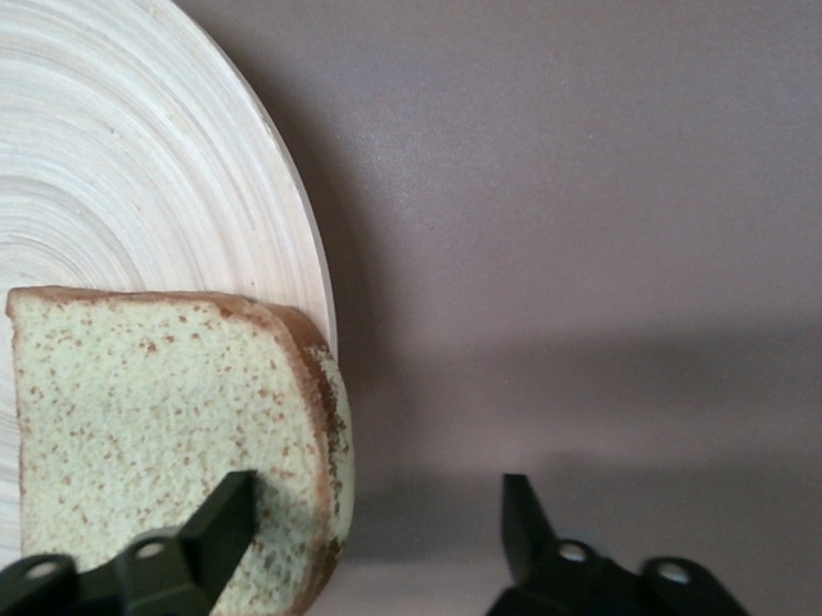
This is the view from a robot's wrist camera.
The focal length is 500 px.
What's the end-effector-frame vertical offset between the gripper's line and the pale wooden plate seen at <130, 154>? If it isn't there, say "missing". Offset is 11 centimetres up.
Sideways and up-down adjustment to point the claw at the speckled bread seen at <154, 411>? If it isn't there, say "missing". Approximately 8 centimetres to the left and 3 centimetres up.
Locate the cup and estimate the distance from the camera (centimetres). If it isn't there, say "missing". missing
